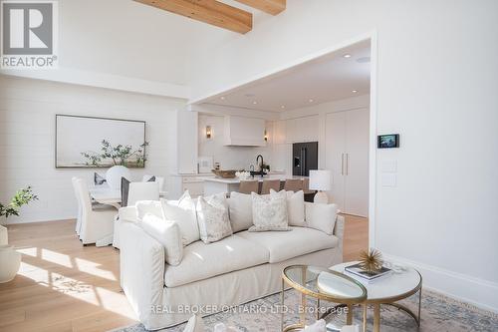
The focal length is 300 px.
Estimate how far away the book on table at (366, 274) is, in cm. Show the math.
Edges: (345, 267), (390, 272)
True size ≈ 31.9 cm
Size in the image = √((390 - 345)² + (272 - 267)²) = 45 px
Distance from the camera = focal length × true size / size in the image = 300 × 31.9 / 45 = 212.7 cm
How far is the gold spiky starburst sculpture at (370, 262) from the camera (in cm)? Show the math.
Edges: (371, 248), (371, 272)
True size ≈ 17.0 cm
Size in the image = 272 - 248 = 24 px
Distance from the camera = focal length × true size / size in the image = 300 × 17.0 / 24 = 212.5 cm
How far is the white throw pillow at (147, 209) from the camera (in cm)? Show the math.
Edges: (136, 209), (161, 209)
True size ≈ 24.0 cm
Size in the image = 161 - 136 = 25 px
Distance from the camera = focal length × true size / size in the image = 300 × 24.0 / 25 = 288.0 cm
